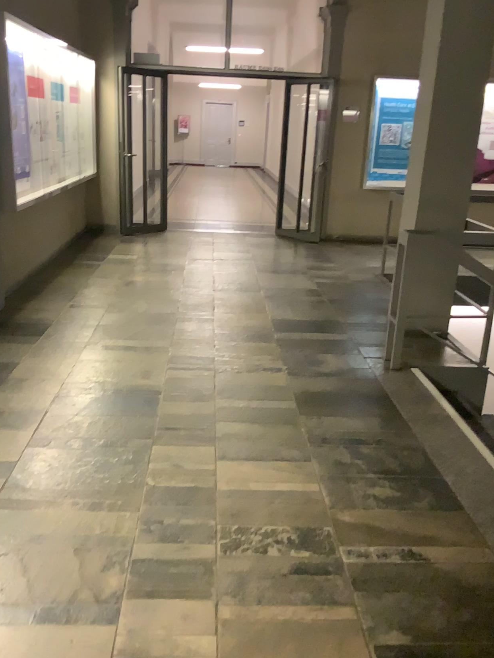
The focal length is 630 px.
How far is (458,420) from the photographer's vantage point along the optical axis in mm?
3707

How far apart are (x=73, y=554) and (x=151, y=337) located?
245 centimetres

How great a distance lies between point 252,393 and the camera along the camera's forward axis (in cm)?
371

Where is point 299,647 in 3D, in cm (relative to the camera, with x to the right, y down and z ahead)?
(16, 96, 191)

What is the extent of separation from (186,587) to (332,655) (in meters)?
0.53

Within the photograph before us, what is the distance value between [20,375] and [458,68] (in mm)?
3585

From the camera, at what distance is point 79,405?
3.43 metres

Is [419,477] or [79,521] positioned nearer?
[79,521]

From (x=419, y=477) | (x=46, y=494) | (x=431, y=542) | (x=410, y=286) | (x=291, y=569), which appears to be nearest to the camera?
(x=291, y=569)

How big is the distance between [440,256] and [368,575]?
2993 millimetres

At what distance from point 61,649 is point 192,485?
972 millimetres

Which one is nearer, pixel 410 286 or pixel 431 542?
pixel 431 542

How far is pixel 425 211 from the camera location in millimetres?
4662

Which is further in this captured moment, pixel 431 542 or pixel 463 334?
pixel 463 334

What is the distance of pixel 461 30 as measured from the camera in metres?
4.36

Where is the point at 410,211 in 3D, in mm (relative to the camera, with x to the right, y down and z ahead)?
(1206, -865, 4673)

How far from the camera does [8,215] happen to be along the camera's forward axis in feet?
16.1

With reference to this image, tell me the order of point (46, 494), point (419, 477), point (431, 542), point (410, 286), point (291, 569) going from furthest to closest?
point (410, 286), point (419, 477), point (46, 494), point (431, 542), point (291, 569)

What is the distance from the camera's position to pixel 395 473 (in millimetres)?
2927

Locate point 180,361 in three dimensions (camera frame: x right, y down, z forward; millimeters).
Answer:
(-436, 211, 4158)

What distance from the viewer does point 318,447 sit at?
3.13m

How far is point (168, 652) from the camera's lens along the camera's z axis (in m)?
1.85

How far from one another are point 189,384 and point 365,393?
1060 mm
